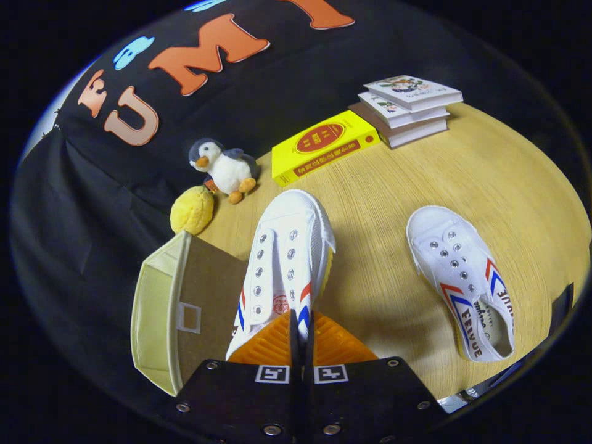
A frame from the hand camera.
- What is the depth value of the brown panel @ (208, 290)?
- 230 millimetres
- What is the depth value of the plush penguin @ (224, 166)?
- 500 millimetres
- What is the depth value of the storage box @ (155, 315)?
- 274 millimetres
